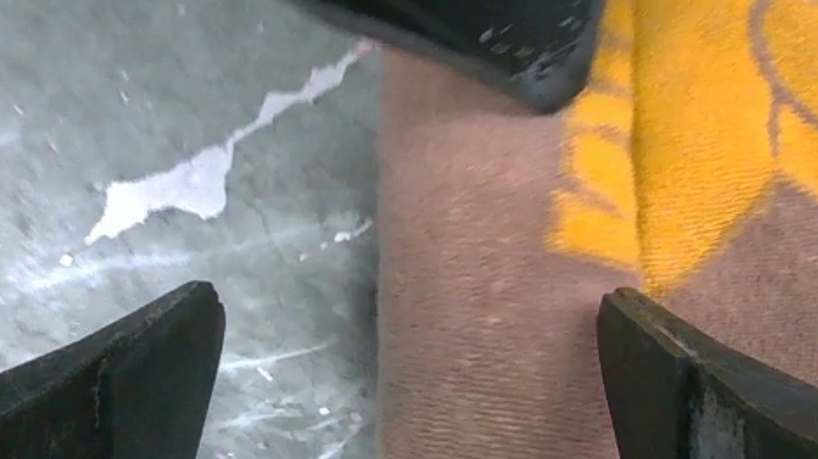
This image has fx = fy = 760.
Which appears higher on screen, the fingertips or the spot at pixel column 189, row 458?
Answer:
the fingertips
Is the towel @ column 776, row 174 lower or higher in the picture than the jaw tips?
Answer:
higher
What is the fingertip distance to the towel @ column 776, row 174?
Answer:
9.6cm
